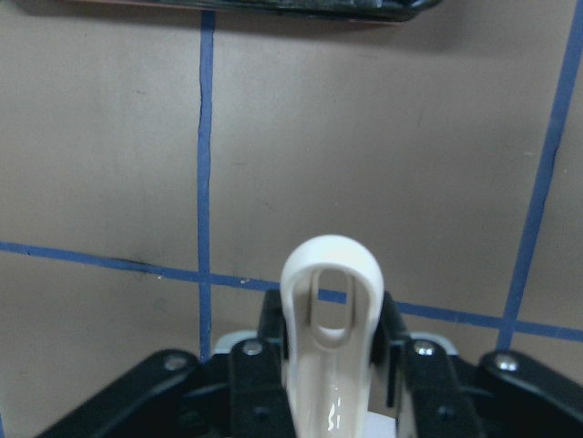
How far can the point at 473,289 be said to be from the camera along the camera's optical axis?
30.4 centimetres

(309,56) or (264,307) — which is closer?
(264,307)

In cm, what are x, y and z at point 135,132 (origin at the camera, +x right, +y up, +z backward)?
(-12.4, 6.5, -32.5)

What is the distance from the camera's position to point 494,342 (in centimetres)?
31.0

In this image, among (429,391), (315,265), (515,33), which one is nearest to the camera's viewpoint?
(429,391)

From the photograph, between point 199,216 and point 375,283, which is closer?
point 375,283

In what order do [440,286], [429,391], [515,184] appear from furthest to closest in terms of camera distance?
[440,286], [515,184], [429,391]

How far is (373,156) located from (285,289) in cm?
18.5

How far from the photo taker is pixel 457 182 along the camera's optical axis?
0.288 meters

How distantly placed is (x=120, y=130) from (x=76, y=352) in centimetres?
21.5

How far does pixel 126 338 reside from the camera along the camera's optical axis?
376mm

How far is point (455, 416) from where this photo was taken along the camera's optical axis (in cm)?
8.0

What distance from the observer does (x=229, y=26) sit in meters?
0.293

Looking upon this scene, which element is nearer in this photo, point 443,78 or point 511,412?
point 511,412

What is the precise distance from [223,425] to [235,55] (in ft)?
0.832

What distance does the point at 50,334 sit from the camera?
0.393 m

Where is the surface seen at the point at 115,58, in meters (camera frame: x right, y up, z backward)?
(-0.135, 0.118, -0.314)

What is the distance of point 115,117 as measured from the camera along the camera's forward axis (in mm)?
325

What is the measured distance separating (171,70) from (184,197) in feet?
0.309

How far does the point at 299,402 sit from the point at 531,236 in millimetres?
214

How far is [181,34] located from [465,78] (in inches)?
7.75

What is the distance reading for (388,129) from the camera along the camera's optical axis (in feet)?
0.947

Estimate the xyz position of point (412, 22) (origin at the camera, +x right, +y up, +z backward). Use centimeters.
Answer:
(7.5, 12.5, -27.0)
